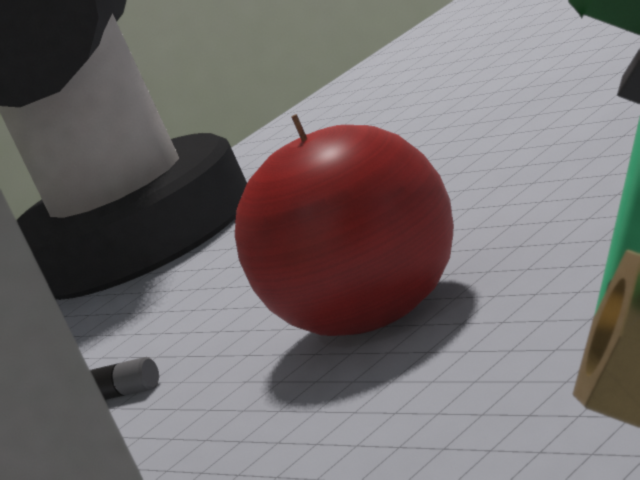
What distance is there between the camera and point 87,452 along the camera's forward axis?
0.315 metres

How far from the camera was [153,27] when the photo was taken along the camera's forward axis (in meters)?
3.650

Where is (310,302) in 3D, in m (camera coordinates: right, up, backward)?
(-0.003, -0.023, -0.709)

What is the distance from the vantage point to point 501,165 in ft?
2.857

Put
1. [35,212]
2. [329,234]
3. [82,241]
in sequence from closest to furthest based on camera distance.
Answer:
1. [329,234]
2. [82,241]
3. [35,212]

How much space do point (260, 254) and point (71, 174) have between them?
266 millimetres

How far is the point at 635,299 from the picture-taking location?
0.299m

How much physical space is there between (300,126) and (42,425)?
1.401 feet

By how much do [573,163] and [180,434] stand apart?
0.724 feet

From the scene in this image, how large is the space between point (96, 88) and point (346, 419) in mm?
332

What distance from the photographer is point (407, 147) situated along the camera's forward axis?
0.724 meters

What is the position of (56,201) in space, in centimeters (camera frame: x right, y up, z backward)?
(-13.2, 1.9, -96.8)

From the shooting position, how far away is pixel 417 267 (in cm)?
70.9

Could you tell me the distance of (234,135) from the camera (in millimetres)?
3700

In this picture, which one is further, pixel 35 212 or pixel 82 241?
pixel 35 212

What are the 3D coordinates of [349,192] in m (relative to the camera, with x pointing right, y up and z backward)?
(0.011, 0.017, -0.699)

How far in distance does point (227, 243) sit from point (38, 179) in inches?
4.23

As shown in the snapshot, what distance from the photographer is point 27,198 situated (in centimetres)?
383.0

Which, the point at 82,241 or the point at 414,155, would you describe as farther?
the point at 82,241

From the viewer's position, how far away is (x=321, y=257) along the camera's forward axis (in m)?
0.699

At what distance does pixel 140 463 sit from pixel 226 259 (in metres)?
0.216

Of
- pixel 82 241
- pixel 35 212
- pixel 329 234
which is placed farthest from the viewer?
pixel 35 212
